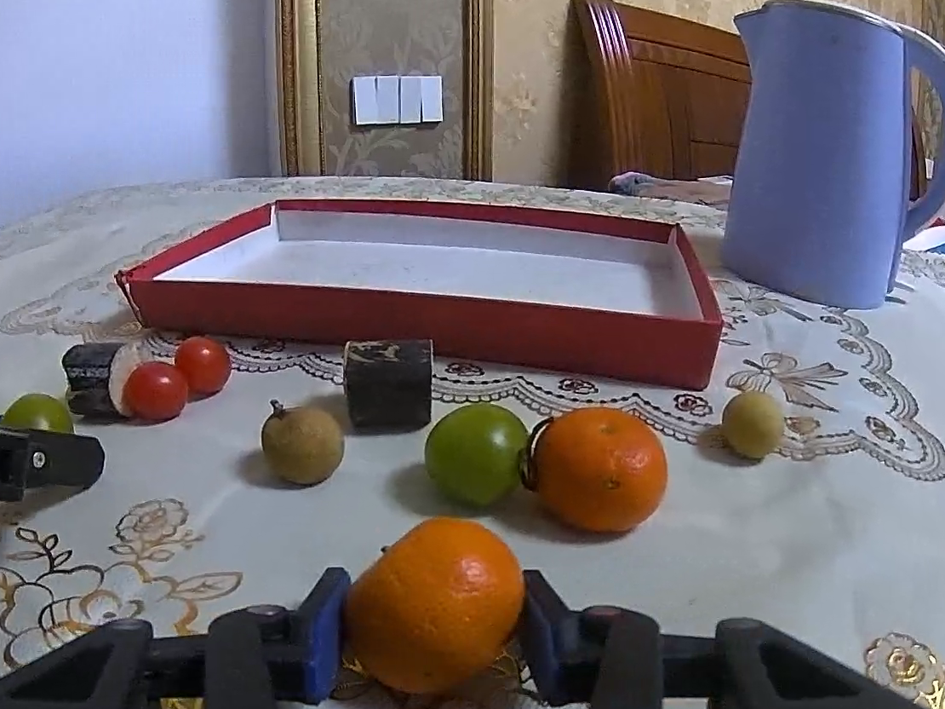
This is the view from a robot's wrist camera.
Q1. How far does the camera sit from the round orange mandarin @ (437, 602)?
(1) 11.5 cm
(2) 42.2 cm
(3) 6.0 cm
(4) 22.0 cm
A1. 1

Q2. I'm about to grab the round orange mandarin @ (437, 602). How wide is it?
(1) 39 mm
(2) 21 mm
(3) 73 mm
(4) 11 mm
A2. 1

